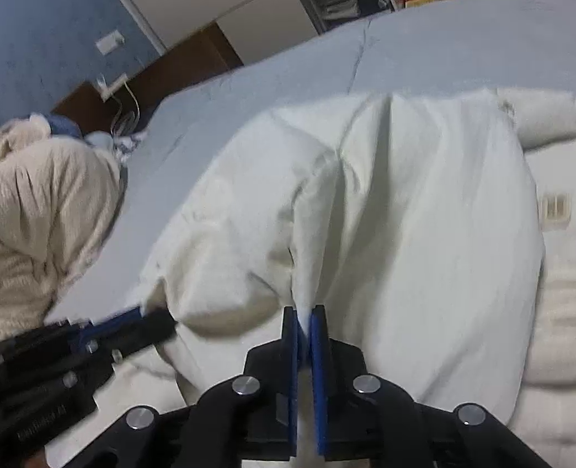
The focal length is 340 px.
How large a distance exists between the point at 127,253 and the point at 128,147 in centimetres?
72.4

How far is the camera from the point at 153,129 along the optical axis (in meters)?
1.149

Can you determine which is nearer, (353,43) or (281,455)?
(281,455)

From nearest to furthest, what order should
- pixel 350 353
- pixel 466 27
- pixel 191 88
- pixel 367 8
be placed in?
pixel 350 353 → pixel 466 27 → pixel 191 88 → pixel 367 8

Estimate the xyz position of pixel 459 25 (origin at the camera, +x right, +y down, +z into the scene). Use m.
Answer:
(0.331, -0.413, 0.519)

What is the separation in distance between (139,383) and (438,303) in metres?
0.284

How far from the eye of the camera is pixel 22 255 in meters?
0.586

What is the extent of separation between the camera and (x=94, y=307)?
527mm

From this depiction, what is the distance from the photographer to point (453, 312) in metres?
0.140

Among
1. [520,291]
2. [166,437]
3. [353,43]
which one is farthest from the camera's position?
[353,43]

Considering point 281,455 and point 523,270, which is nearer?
point 281,455

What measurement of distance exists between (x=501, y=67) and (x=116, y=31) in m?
1.837

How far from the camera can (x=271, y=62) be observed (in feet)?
2.986

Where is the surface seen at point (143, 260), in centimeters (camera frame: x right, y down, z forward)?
(-24.0, 4.3, 53.3)

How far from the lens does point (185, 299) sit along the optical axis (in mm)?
148

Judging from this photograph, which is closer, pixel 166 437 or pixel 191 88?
pixel 166 437

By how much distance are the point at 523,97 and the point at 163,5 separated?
1824 mm

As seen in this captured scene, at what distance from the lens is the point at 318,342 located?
0.311ft

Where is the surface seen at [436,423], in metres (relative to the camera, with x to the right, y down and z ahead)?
(0.033, 0.043, 0.064)

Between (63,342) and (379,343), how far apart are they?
0.493 feet

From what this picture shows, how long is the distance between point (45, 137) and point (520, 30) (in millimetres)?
1115

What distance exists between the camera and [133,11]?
1471 mm

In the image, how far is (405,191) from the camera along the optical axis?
6.98 inches
